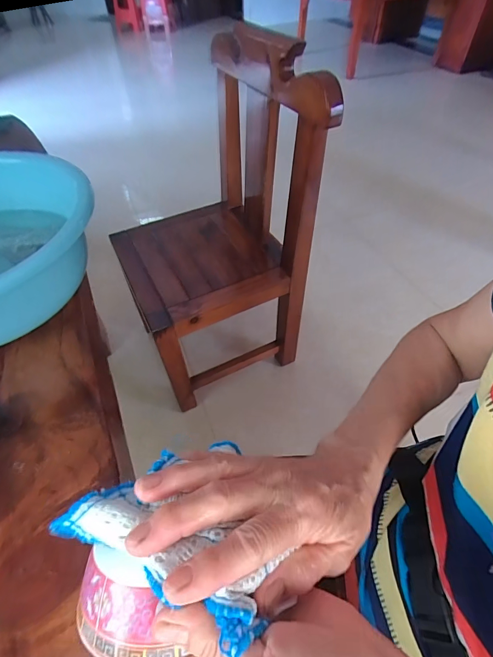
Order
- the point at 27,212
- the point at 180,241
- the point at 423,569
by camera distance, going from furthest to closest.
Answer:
the point at 180,241 → the point at 27,212 → the point at 423,569

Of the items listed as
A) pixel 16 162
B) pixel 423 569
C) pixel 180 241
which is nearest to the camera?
pixel 423 569

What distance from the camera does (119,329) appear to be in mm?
1327

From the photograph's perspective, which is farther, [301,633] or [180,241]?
[180,241]

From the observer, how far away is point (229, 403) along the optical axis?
1.132 m

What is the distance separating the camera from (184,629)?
0.151 meters

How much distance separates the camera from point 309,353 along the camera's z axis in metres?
1.242

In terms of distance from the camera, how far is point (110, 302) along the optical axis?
132.7cm

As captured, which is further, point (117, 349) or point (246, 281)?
point (117, 349)

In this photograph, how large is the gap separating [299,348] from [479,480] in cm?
101.2

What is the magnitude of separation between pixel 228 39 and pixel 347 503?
0.927m

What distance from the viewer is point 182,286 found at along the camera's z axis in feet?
2.863

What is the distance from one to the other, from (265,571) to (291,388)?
1.031 metres

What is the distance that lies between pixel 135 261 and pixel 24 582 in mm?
782

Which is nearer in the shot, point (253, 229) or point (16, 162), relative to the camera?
point (16, 162)

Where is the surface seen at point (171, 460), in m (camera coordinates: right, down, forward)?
(-0.044, 0.077, 0.200)

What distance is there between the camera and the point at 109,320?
4.322 ft

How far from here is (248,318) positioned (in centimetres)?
126.6

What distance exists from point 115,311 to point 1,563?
1146 millimetres

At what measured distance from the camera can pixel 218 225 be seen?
3.336 ft

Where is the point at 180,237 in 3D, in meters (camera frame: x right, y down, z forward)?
(-0.191, -0.263, 0.995)

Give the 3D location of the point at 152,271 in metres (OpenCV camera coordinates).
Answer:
(-0.251, -0.153, 0.919)

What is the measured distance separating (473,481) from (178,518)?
0.199 meters
